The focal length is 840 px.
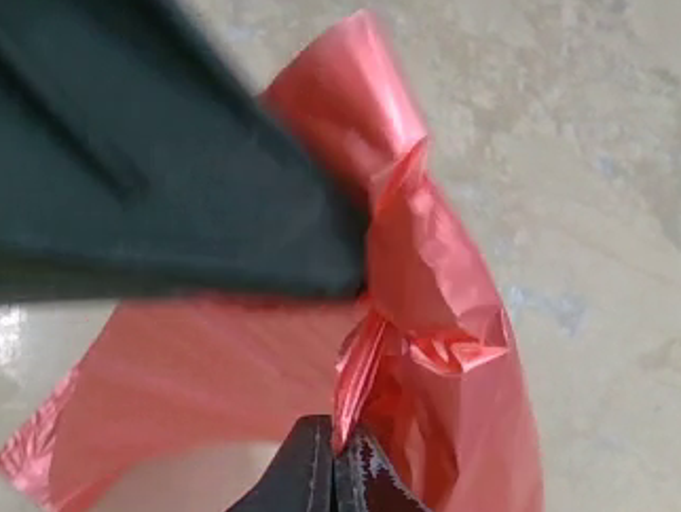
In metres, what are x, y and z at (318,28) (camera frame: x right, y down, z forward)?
(-0.015, -0.151, 0.574)

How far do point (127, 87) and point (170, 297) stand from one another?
0.102 feet

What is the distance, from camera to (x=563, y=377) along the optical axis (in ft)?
1.600

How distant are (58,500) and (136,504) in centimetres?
3.9

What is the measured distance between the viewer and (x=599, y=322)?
0.507m

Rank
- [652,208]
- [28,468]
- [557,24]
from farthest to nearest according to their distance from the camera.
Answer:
[557,24] → [652,208] → [28,468]

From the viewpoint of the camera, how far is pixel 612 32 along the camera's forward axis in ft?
2.006

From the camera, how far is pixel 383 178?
11.7cm

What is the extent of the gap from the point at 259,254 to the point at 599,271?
0.440m

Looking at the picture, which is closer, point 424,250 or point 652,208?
point 424,250

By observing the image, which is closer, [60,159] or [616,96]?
[60,159]

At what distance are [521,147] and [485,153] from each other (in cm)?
2.6

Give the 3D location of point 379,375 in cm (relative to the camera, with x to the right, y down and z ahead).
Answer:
(0.6, 1.9, 12.8)

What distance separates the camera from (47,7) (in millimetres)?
125

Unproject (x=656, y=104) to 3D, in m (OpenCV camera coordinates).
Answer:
(0.220, -0.105, 0.589)

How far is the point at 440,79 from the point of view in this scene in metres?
0.570

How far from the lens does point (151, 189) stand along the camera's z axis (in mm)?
119

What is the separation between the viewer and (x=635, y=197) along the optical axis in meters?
0.552

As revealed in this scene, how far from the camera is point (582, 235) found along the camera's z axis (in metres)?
0.533

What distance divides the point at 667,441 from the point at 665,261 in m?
0.119

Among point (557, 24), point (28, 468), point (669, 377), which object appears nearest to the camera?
point (28, 468)
